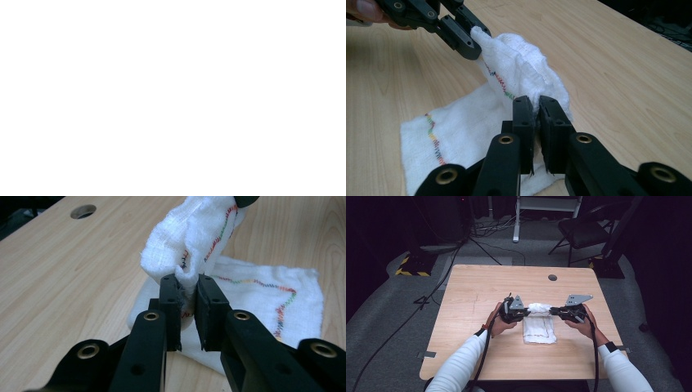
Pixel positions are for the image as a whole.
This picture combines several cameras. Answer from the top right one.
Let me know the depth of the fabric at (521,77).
0.105 metres
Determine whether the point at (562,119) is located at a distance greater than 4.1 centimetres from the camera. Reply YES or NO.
YES
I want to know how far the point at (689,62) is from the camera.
0.298 metres
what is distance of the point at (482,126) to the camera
0.199 metres
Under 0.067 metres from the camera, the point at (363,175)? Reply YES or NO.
NO
